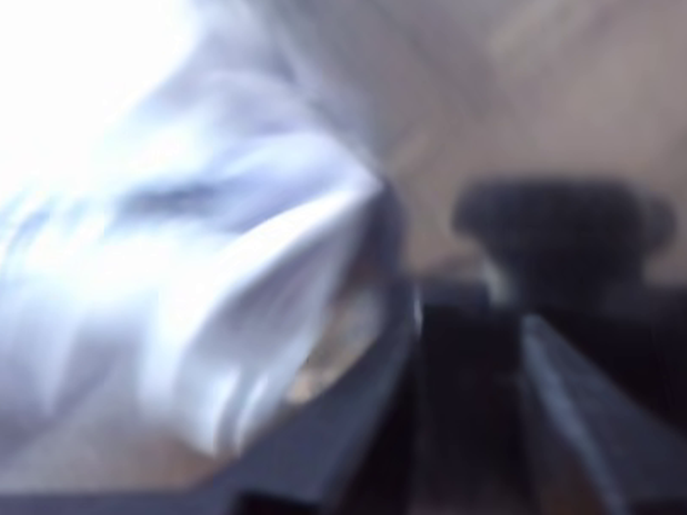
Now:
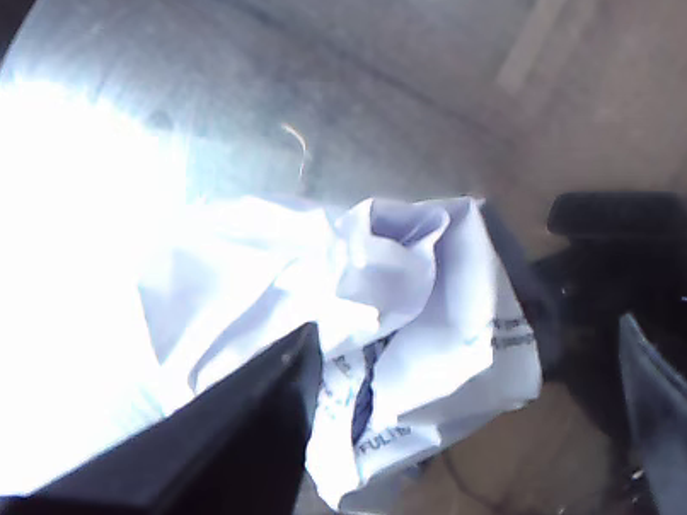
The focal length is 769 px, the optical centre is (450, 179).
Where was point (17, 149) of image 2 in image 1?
out of view
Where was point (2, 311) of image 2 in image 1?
out of view
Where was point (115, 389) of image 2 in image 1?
out of view
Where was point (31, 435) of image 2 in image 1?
out of view
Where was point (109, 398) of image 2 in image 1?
out of view
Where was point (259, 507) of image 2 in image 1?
on the gripper
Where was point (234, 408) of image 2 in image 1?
on the gripper
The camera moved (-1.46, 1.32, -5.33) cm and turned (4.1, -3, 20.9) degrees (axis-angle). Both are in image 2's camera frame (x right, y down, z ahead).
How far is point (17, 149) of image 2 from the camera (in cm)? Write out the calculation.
Same point in image 1: out of view, so can't triangulate
Depth ≈ 23.6 cm
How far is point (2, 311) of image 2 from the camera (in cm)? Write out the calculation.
Same point in image 1: out of view, so can't triangulate
Depth ≈ 23.4 cm
